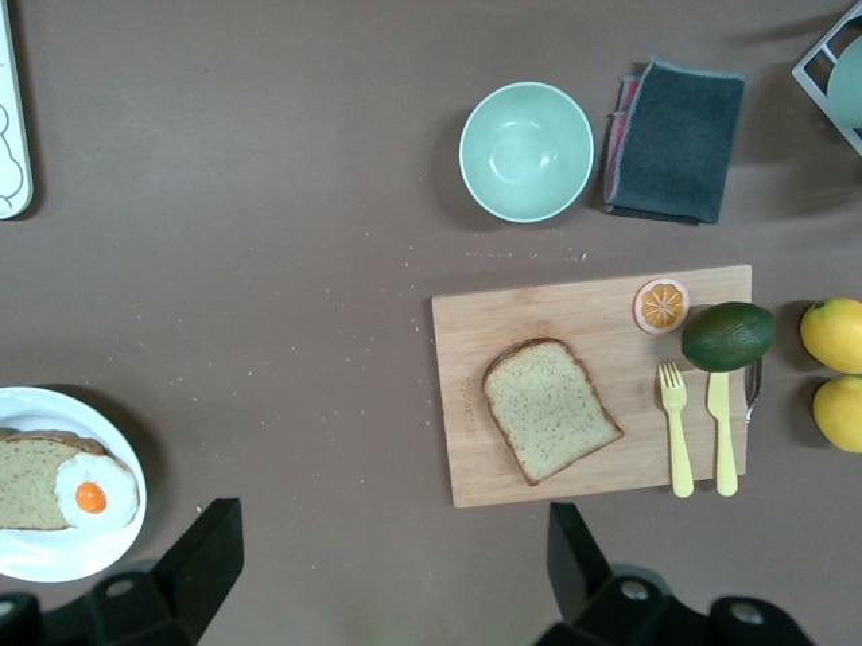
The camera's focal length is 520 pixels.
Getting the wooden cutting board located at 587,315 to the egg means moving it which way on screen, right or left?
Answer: left
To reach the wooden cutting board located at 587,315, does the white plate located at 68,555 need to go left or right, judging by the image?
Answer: right
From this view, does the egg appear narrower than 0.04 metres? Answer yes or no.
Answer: no
